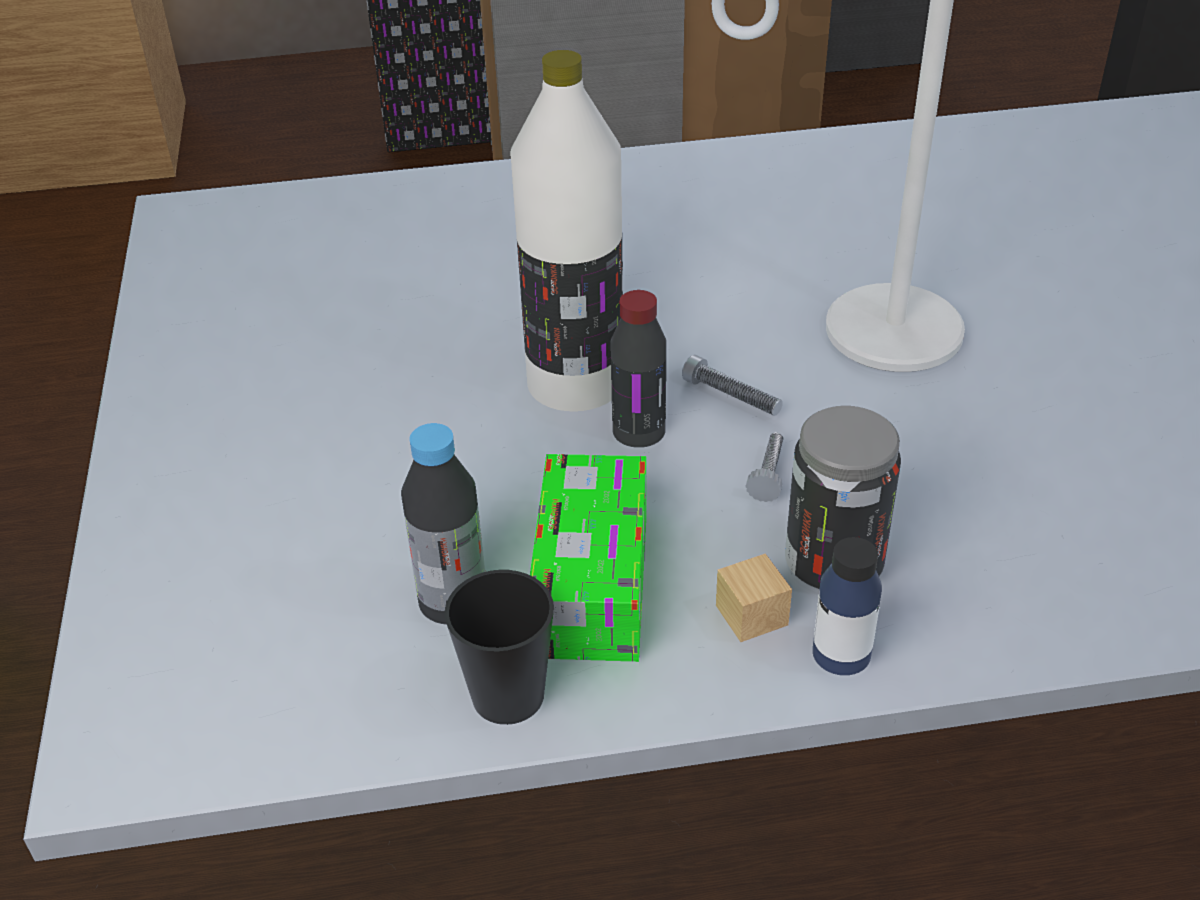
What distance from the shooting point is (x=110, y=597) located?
42.17 inches

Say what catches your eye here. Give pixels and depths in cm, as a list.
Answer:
- bottle [638,372]: 113.5 cm
- bolt [766,476]: 111.6 cm

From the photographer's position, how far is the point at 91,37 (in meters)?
3.064

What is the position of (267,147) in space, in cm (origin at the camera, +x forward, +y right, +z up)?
(341.6, -81.6, 74.2)

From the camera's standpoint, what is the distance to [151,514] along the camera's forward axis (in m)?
1.140

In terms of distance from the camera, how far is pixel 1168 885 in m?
1.858

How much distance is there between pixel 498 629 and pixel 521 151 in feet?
1.228

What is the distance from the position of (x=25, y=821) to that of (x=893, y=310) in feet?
4.741

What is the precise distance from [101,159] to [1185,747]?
2.611 meters

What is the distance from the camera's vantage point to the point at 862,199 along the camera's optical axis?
1481 mm

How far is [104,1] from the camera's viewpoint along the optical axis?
9.899 ft

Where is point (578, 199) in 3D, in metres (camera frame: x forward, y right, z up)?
(1.086, -0.017, 0.195)

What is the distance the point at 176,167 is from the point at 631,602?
270.8cm

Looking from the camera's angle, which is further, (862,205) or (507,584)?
(862,205)

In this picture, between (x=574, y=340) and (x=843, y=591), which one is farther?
(x=574, y=340)

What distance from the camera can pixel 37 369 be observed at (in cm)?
276.4

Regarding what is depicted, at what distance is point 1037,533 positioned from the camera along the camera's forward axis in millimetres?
1101

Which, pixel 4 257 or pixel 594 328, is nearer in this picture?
pixel 594 328
